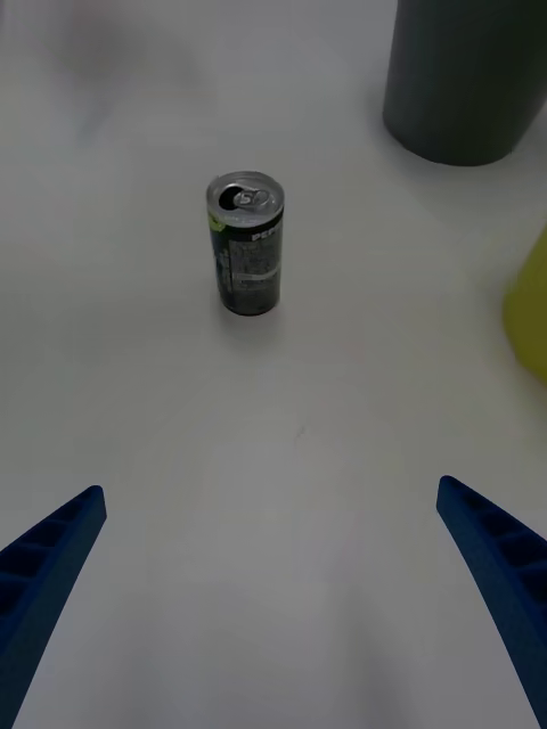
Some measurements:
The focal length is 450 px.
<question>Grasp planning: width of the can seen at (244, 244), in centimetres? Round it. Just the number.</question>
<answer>5</answer>
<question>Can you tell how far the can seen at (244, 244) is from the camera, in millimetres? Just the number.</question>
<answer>294</answer>
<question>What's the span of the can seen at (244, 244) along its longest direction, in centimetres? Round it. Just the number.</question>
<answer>11</answer>
